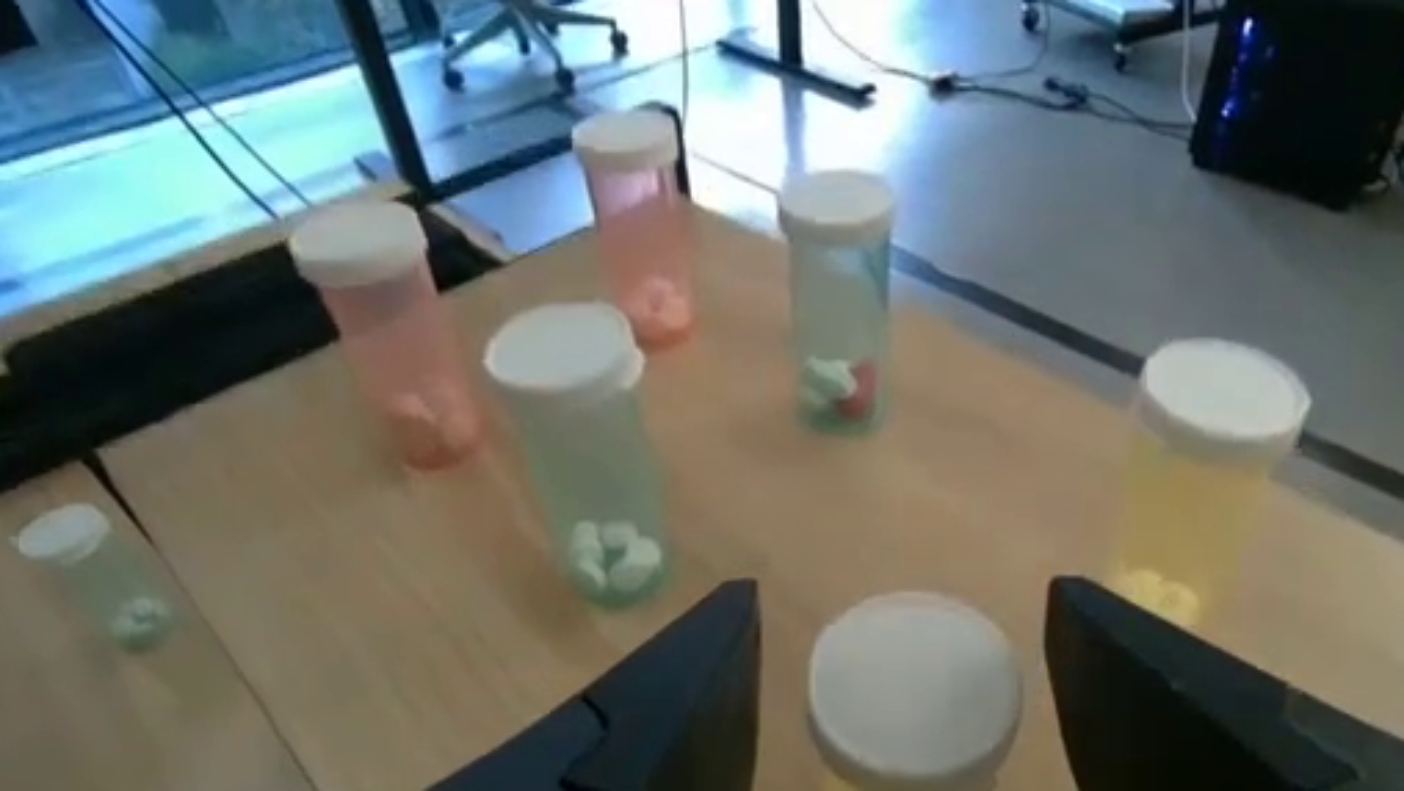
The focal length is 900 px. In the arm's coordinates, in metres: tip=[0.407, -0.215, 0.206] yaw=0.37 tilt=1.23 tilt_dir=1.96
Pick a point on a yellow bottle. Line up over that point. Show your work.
Yellow bottle: pixel (910, 764)
Where the gripper would land: (918, 639)
Error right in the image ≈ -0.002 m
Error up in the image ≈ -0.016 m
Image right, in the arm's axes = (cos(yaw), sin(yaw)) = (cos(0.37), sin(0.37)) = (0.932, 0.362)
Image up, in the arm's axes = (-sin(yaw), cos(yaw)) = (-0.362, 0.932)
Move = error right · image right + error up · image up = -0.002 · (0.932, 0.362) + (-0.016) · (-0.362, 0.932) = (0.004, -0.016) m
Target = tip + move = (0.407, -0.215) + (0.004, -0.016) = (0.411, -0.231) m
Length of the move = √(0.004² + (-0.016)²) = 0.016 m
Lined up to begin with (within 0.02 m)? 0.016 < 0.02, so yes
